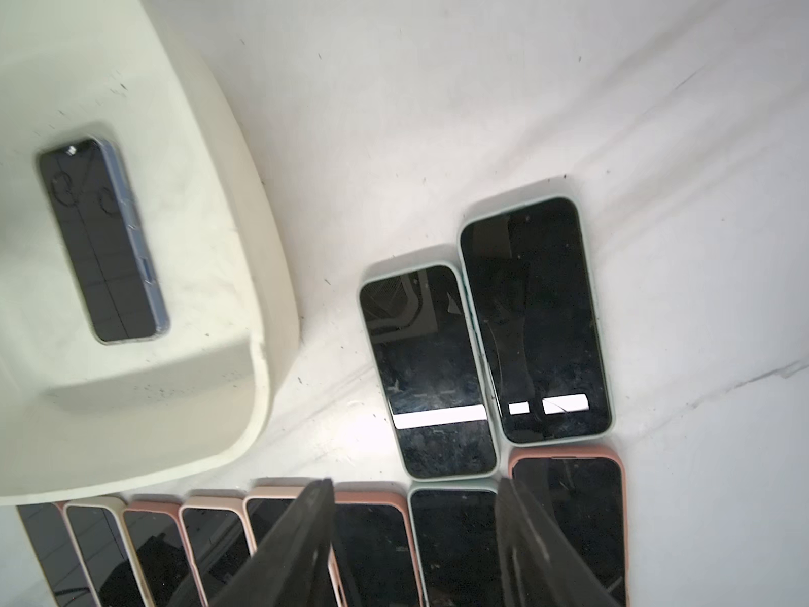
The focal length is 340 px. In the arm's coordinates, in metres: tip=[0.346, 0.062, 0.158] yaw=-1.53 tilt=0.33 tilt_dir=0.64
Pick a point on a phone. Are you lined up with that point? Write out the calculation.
Phone: at (81, 170)
Going straight down, the gripper lands at: (457, 342)
Gap right in the image: about -0.295 m
Gap up in the image: about 0.112 m
Image right, in the arm's axes = (cos(yaw), sin(yaw)) = (cos(-1.53), sin(-1.53)) = (0.041, -0.999)
Image up, in the arm's axes = (-sin(yaw), cos(yaw)) = (0.999, 0.041)
Move = gap right * image right + gap up * image up = -0.295 * (0.041, -0.999) + 0.112 * (0.999, 0.041) = (0.100, 0.299) m
Target = tip + move = (0.346, 0.062) + (0.100, 0.299) = (0.446, 0.361) m
Length of the move = sqrt(0.100^2 + 0.299^2) = 0.315 m
Lined up (within 0.02 m)? 0.315 >= 0.02, so no
